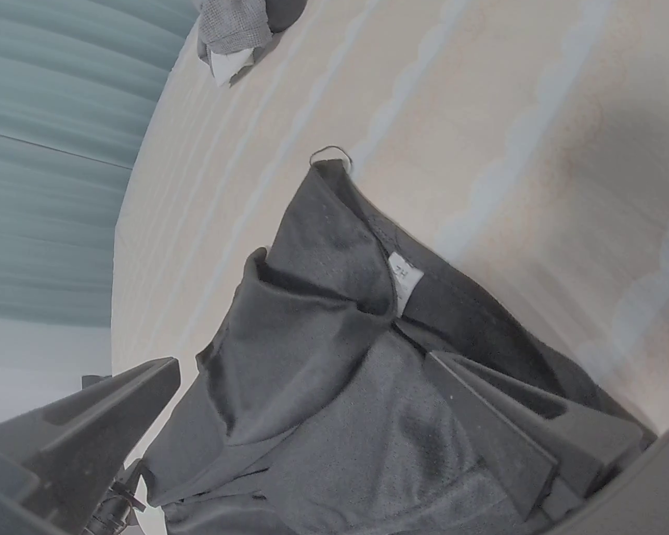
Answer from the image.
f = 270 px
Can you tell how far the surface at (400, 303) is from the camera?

about 0.129 m

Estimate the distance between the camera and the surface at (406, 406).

about 0.112 m

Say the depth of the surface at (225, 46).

about 0.225 m

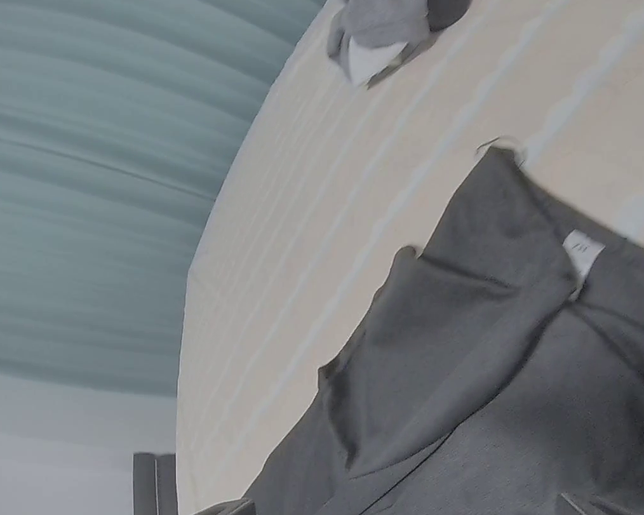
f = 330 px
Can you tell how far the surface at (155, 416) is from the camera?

about 2.233 m

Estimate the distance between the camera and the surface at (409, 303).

about 0.199 m

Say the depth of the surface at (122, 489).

about 1.729 m

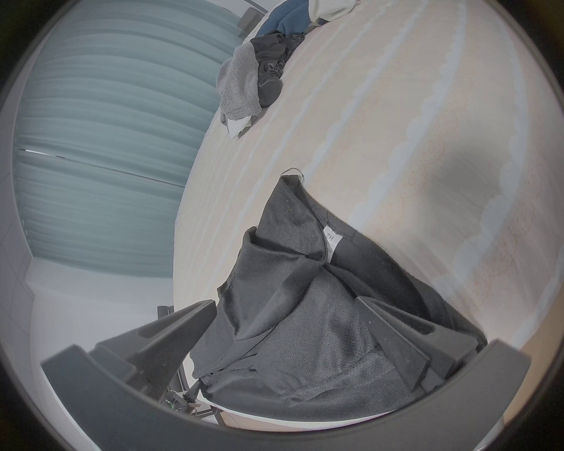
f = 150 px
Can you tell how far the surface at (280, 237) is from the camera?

about 0.163 m

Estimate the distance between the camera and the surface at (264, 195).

about 0.212 m

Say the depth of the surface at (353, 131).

about 0.124 m

